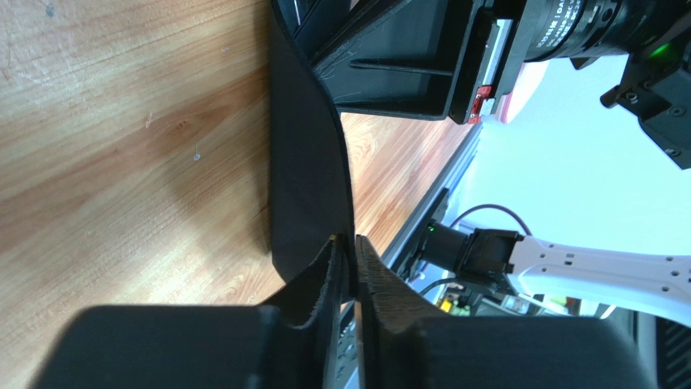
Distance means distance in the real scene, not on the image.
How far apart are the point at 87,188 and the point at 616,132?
741 millimetres

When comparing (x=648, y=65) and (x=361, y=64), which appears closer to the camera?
(x=361, y=64)

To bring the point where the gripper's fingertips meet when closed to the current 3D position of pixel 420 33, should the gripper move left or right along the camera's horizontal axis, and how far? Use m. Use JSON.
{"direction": "right", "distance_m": 0.033}

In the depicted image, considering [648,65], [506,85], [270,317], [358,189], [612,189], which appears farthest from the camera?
[612,189]

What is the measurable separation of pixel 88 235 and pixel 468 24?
0.553 ft

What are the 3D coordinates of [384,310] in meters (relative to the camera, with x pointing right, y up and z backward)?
(0.007, -0.023, -0.072)

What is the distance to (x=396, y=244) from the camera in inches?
18.31

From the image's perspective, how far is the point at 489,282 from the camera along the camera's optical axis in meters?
0.462

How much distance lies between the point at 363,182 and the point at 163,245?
18.1 cm

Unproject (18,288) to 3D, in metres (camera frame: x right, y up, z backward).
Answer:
(-0.101, -0.027, -0.106)

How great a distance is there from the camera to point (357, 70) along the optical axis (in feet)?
0.541

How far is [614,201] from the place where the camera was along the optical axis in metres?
0.668

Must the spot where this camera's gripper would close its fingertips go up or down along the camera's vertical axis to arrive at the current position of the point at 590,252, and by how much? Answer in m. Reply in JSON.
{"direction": "down", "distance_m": 0.042}

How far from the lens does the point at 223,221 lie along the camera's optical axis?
0.564ft

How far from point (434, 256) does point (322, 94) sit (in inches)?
17.00

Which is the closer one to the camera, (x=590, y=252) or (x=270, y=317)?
(x=270, y=317)

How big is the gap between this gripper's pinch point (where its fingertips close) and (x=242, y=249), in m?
0.073

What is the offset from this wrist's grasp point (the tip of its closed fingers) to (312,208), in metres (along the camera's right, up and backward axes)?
(-0.016, 0.014, -0.009)

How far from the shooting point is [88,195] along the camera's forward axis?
114 millimetres

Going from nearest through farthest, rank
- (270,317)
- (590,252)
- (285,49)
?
(270,317) → (285,49) → (590,252)

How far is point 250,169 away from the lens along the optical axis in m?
0.175

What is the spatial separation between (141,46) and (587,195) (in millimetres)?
788

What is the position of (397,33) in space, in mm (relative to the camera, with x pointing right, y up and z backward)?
(21, 75, -159)

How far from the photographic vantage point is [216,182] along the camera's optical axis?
15.9 cm

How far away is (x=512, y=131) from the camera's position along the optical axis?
2.295ft

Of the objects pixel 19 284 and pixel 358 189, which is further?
pixel 358 189

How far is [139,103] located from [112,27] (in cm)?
2.4
